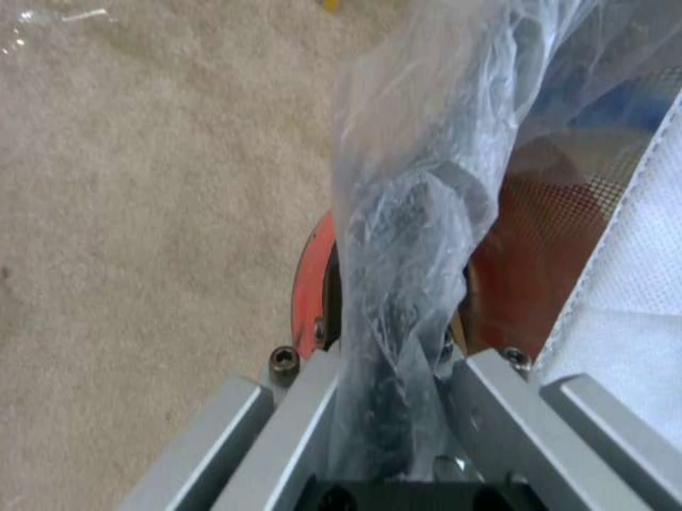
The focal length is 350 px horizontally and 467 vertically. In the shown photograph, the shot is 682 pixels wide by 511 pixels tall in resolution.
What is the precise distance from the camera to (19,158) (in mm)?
411

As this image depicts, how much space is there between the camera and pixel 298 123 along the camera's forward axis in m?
0.583

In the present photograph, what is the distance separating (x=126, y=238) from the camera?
0.432m

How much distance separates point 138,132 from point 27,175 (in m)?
0.128

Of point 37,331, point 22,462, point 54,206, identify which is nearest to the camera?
point 22,462

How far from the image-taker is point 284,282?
1.618 ft

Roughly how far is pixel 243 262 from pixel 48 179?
0.783 ft

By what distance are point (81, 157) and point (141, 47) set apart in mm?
162

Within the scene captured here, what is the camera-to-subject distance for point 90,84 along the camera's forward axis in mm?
469

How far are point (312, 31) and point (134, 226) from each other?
0.421 meters

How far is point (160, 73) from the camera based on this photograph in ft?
1.689

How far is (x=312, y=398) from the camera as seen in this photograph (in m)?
0.079

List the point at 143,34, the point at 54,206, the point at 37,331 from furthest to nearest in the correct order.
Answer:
1. the point at 143,34
2. the point at 54,206
3. the point at 37,331

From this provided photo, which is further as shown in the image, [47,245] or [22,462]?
[47,245]

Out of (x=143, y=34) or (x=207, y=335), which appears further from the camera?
(x=143, y=34)

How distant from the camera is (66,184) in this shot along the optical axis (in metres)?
0.422

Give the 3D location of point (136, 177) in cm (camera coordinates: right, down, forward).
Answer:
(-26.7, -7.5, 45.7)

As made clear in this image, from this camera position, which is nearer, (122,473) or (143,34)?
(122,473)

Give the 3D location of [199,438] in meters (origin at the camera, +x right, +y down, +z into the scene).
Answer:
(-0.028, 0.028, 0.069)

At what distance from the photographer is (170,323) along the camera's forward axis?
0.425 meters

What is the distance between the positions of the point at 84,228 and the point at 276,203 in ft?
0.789

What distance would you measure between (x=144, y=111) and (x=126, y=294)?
7.94 inches

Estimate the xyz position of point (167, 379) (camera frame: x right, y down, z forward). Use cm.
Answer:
(-20.1, 11.1, 40.6)
